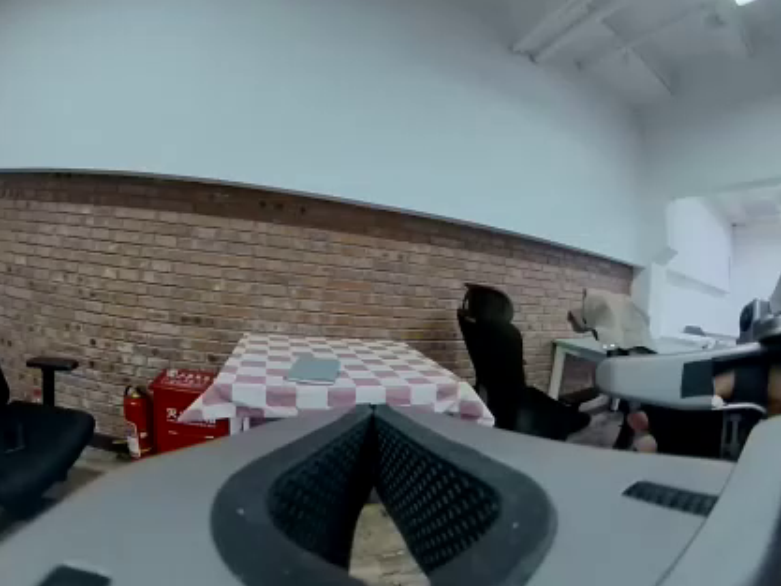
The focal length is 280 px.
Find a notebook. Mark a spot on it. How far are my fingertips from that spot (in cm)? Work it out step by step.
Where the fingertips would meet: pixel (388, 396), depth ~ 11.0 cm
Notebook: pixel (309, 369), depth ~ 88.2 cm
Ahead = object depth - fingertip depth = 88.2 - 11.0 = 77.2 cm
Right of the fingertips ~ -20.1 cm
Down from the fingertips ~ 28.4 cm
Straight-line distance = sqrt(ahead**2 + right**2 + down**2) = sqrt(77.2**2 + (-20.1)**2 + 28.4**2) = 84.7 cm
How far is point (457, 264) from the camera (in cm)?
159.2
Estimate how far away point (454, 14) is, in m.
1.47
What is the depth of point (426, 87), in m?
1.40
